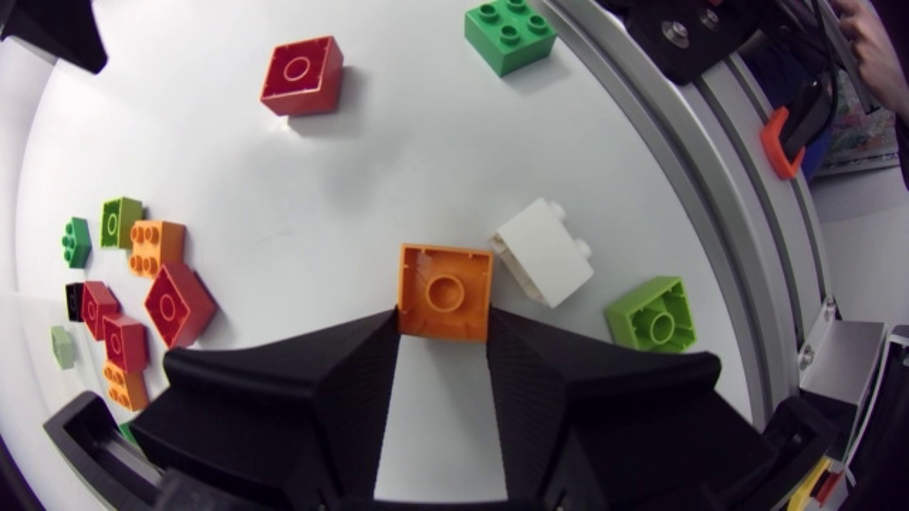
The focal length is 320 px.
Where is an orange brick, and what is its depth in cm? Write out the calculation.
Position in the image: (443, 290)
Endpoints: (439, 340), (447, 248)
Apparent span = √((447 − 439)² + (340 − 248)²) = 92 px
Physical span ≈ 3.3 cm
Distance from the camera = focal length × physical span / apparent span = 320 × 3.3 / 92 = 11.5 cm
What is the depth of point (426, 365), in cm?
12.7
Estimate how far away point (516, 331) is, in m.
0.08
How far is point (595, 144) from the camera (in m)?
0.13
